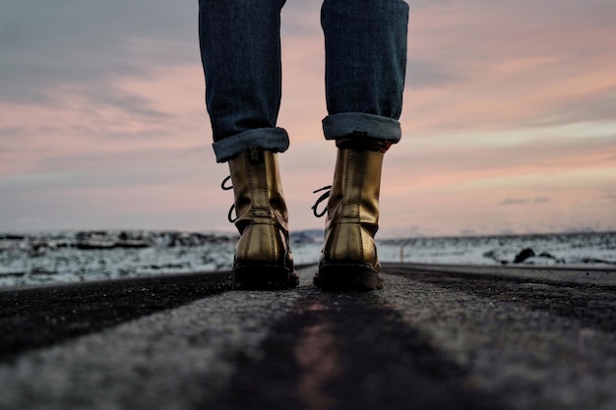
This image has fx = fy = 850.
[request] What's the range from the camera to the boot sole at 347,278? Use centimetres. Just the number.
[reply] 121.4
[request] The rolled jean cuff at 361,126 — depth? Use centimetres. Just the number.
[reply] 126.9
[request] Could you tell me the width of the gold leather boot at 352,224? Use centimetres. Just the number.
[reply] 9.6
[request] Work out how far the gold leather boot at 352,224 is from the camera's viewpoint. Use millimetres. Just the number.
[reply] 1272
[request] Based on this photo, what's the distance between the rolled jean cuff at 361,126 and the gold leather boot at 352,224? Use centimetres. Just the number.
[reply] 14.7
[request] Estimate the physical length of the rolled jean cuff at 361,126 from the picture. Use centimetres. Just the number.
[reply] 11.8
